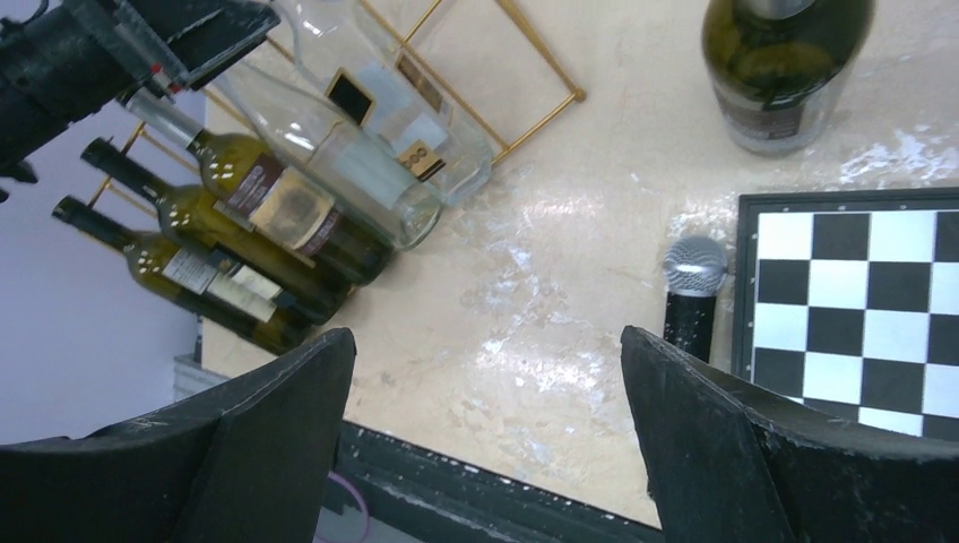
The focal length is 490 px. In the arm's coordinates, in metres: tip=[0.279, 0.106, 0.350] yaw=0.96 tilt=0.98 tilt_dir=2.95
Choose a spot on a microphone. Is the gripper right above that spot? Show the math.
Microphone: pixel (693, 263)
Spot straight below the gripper: (679, 323)
Error right in the image: about 0.020 m
Error up in the image: about 0.051 m
Image right, in the arm's axes = (cos(yaw), sin(yaw)) = (cos(0.96), sin(0.96)) = (0.574, 0.819)
Image up, in the arm's axes = (-sin(yaw), cos(yaw)) = (-0.819, 0.574)
Move = error right * image right + error up * image up = 0.020 * (0.574, 0.819) + 0.051 * (-0.819, 0.574) = (-0.030, 0.046) m
New position = tip + move = (0.279, 0.106) + (-0.030, 0.046) = (0.249, 0.152) m
Distance to move = sqrt((-0.030)^2 + 0.046^2) = 0.055 m
Lined up (within 0.02 m)? 0.055 >= 0.02, so no
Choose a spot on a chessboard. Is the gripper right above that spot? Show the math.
Chessboard: pixel (847, 260)
Spot straight below the gripper: (679, 323)
Error right in the image: about 0.123 m
Error up in the image: about 0.051 m
Image right, in the arm's axes = (cos(yaw), sin(yaw)) = (cos(0.96), sin(0.96)) = (0.574, 0.819)
Image up, in the arm's axes = (-sin(yaw), cos(yaw)) = (-0.819, 0.574)
Move = error right * image right + error up * image up = 0.123 * (0.574, 0.819) + 0.051 * (-0.819, 0.574) = (0.029, 0.130) m
New position = tip + move = (0.279, 0.106) + (0.029, 0.130) = (0.308, 0.236) m
Distance to move = sqrt(0.029^2 + 0.130^2) = 0.133 m
Lined up (within 0.02 m)? 0.133 >= 0.02, so no
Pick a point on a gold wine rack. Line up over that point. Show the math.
Gold wine rack: pixel (537, 44)
Spot straight below the gripper: (679, 323)
Error right in the image: about -0.122 m
Error up in the image: about 0.276 m
Image right, in the arm's axes = (cos(yaw), sin(yaw)) = (cos(0.96), sin(0.96)) = (0.574, 0.819)
Image up, in the arm's axes = (-sin(yaw), cos(yaw)) = (-0.819, 0.574)
Move = error right * image right + error up * image up = -0.122 * (0.574, 0.819) + 0.276 * (-0.819, 0.574) = (-0.296, 0.059) m
New position = tip + move = (0.279, 0.106) + (-0.296, 0.059) = (-0.017, 0.165) m
Distance to move = sqrt((-0.296)^2 + 0.059^2) = 0.302 m
Already lined up (within 0.02 m)? 0.302 >= 0.02, so no
